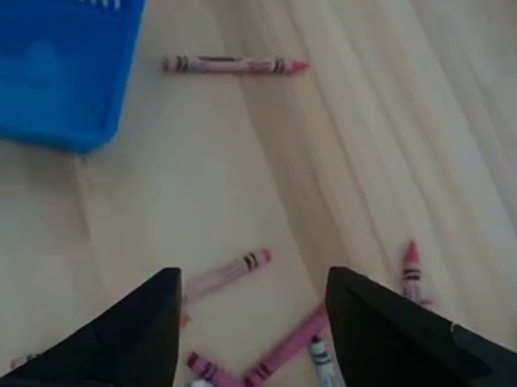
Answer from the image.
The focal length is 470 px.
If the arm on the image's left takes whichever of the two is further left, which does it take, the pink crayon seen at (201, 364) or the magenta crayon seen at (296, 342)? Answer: the pink crayon
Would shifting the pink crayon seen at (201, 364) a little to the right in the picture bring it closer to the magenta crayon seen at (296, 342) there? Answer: yes
